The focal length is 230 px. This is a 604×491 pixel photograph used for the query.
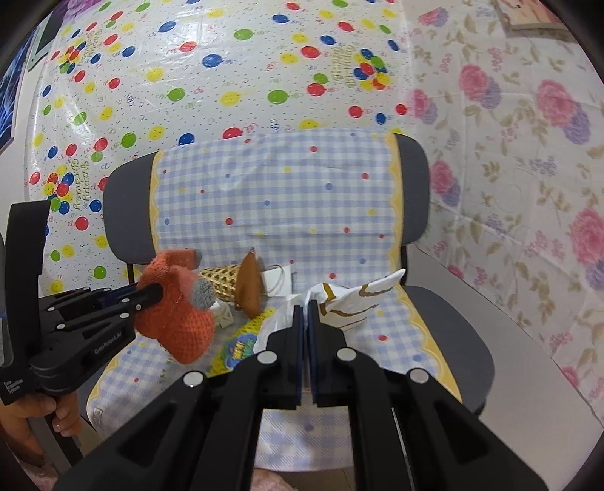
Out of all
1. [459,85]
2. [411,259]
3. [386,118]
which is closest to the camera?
[459,85]

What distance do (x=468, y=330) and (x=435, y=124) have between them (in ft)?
1.98

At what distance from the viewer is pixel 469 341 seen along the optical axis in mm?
306

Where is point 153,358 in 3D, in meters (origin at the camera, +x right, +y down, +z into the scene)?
(-0.257, 0.180, 0.316)

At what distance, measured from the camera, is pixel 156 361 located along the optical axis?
311 mm

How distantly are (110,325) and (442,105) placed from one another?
2.738ft

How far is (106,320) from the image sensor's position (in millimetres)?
108

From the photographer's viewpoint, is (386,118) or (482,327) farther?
(386,118)

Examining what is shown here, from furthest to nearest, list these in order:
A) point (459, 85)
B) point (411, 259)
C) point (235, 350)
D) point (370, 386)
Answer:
1. point (411, 259)
2. point (459, 85)
3. point (235, 350)
4. point (370, 386)

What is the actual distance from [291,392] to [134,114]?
0.72 meters

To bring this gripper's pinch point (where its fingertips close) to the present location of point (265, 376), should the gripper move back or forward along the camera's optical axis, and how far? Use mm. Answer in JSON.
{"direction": "back", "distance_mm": 58}

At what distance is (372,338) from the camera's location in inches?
14.34

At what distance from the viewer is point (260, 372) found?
0.07 m

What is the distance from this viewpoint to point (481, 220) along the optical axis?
480 mm

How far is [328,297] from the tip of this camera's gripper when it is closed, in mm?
19

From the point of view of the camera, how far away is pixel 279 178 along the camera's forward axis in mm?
467

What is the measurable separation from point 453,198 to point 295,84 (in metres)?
0.55

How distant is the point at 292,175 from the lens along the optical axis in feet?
1.54

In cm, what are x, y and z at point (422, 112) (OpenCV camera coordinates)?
(40.3, -47.6, 59.3)

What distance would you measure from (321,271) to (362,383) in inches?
18.66

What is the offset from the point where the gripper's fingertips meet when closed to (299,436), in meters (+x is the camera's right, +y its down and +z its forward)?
(-0.003, 0.177, 0.086)

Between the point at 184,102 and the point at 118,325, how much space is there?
0.60m

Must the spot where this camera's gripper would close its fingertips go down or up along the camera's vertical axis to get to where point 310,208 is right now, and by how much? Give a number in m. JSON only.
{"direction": "up", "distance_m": 0.135}

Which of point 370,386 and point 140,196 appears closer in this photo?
point 370,386

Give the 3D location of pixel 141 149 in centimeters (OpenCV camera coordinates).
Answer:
(-43.5, -28.8, 47.8)

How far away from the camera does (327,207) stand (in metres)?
0.48
